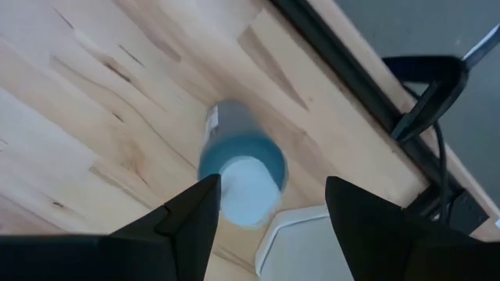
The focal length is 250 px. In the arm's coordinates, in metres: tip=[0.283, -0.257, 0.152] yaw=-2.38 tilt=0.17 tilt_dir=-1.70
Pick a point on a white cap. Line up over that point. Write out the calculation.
White cap: at (251, 199)
Spot straight below the gripper: (269, 173)
Error right in the image: about -0.009 m
Error up in the image: about -0.012 m
Image right, in the arm's axes = (cos(yaw), sin(yaw)) = (cos(-2.38), sin(-2.38)) = (-0.724, -0.690)
Image up, in the arm's axes = (-sin(yaw), cos(yaw)) = (0.690, -0.724)
Move = error right * image right + error up * image up = -0.009 * (-0.724, -0.690) + (-0.012) * (0.690, -0.724) = (-0.002, 0.015) m
New position = tip + move = (0.283, -0.257) + (-0.002, 0.015) = (0.281, -0.242) m
Distance to move = sqrt((-0.002)^2 + 0.015^2) = 0.015 m
Already lined up (within 0.02 m)? 0.015 < 0.02, so yes
